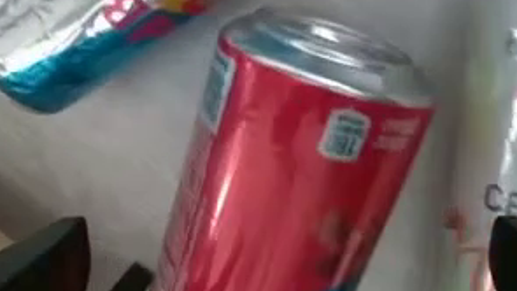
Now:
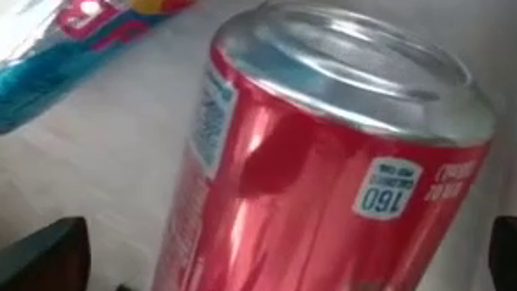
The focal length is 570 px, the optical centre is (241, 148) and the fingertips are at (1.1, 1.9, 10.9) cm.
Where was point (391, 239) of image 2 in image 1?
[350, 179]
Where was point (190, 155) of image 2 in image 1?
[199, 121]
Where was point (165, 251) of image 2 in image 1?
[176, 209]
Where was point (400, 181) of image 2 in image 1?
[354, 129]
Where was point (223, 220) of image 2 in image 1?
[221, 165]
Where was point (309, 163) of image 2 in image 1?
[289, 117]
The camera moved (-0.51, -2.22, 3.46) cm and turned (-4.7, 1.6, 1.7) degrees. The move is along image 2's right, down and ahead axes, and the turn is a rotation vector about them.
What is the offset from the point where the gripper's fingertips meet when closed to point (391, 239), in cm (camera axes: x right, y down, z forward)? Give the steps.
In image 1: (350, 179)
Lens distortion: small
Corrected for the turn = (350, 179) rotated by (4.7, -1.6, -1.7) degrees = (334, 129)
Shift in y = 129 - 239 = -110 px
Pixels from centre = 129 - 148 = -19 px
Depth = (focal length · move down - pixels from centre · move ahead) / shift = (570 · (-2.22) - (-19) · 3.46) / (-110) = (-1265.4 - (-65.74)) / (-110) = -1199.66 / (-110) = 10.9 cm
Right of the camera = (x - centre x) · depth / focal length = (391 - 241) · 10.9 / 570 = 2.9 cm
Down from the camera = (y - centre y) · depth / focal length = (239 - 148) · 10.9 / 570 = 1.7 cm
Offset = (right, down, depth) - fingertips = (2.9, 1.7, 10.9) - (1.1, 1.9, 10.9) = (1.8, -0.2, 0.0) cm
Would the fingertips close on that exact spot? yes
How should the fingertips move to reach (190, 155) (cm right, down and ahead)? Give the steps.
In image 1: (199, 121)
Lens distortion: small
Corrected for the turn = (199, 121) rotated by (4.7, -1.6, -1.7) degrees = (181, 75)
Shift in y = 75 - 155 = -80 px
Pixels from centre = 75 - 148 = -73 px
Depth = (focal length · move down - pixels from centre · move ahead) / shift = (570 · (-2.22) - (-73) · 3.46) / (-80) = (-1265.4 - (-252.58)) / (-80) = -1012.82 / (-80) = 12.7 cm
Right of the camera = (x - centre x) · depth / focal length = (190 - 241) · 12.7 / 570 = -1.1 cm
Down from the camera = (y - centre y) · depth / focal length = (155 - 148) · 12.7 / 570 = 0.2 cm
Offset = (right, down, depth) - fingertips = (-1.1, 0.2, 12.7) - (1.1, 1.9, 10.9) = (-2.2, -1.7, 1.8) cm
Would the fingertips close on that exact spot? no
